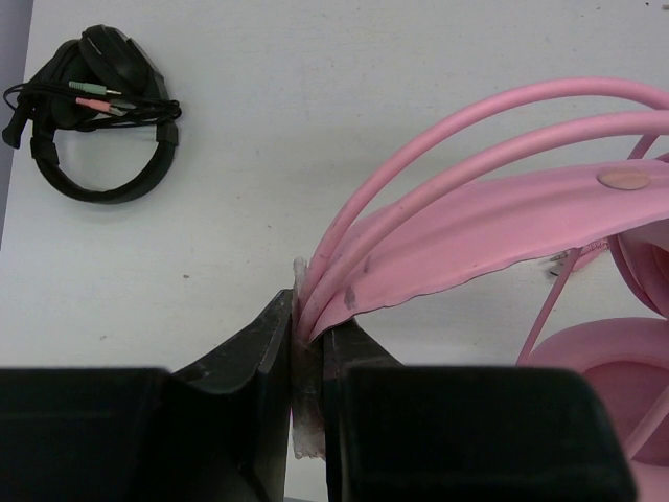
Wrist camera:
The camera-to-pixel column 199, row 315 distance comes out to 0.433 m.
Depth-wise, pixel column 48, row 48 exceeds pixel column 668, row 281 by 0.360 m.
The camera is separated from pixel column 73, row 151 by 0.484 m.
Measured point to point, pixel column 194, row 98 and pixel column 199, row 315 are 0.241 m apart.
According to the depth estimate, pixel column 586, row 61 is 0.382 m from the camera.
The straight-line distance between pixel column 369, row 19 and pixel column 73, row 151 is 0.373 m.
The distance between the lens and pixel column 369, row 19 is 0.428 m.
